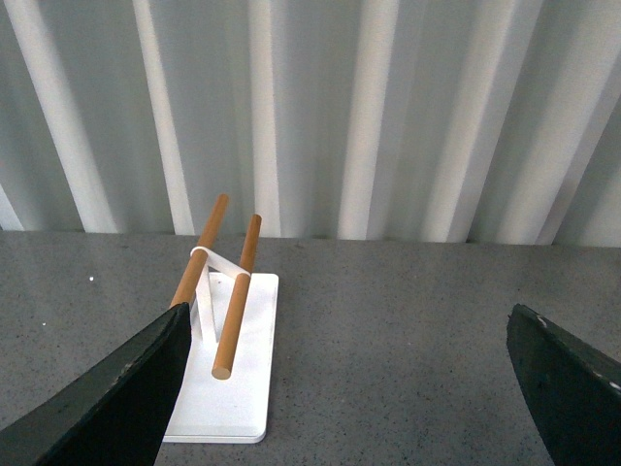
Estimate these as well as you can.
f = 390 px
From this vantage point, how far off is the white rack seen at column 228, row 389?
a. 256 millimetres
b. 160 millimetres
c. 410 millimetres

c. 410 millimetres

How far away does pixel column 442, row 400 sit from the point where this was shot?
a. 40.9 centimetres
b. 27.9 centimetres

a. 40.9 centimetres

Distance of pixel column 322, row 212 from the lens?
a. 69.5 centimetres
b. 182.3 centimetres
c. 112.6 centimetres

a. 69.5 centimetres

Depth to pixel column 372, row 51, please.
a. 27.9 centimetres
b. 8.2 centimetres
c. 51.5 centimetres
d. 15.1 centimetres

c. 51.5 centimetres

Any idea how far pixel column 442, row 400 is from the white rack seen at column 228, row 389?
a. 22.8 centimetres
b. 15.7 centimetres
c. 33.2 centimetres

a. 22.8 centimetres

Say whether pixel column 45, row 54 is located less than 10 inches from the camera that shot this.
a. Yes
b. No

b. No

